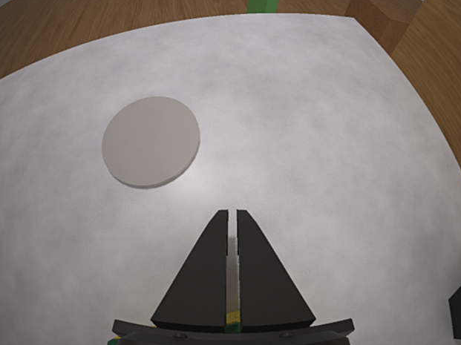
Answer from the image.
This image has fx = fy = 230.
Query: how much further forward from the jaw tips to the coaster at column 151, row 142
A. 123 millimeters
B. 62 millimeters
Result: B
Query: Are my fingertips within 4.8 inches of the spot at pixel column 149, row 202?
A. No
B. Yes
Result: B
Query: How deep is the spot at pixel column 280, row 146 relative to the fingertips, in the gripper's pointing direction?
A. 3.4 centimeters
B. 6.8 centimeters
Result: B
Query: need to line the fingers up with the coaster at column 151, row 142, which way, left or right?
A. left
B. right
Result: A
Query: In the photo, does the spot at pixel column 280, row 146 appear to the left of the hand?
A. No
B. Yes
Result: A
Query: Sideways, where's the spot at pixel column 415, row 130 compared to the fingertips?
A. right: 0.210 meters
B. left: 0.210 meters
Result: A
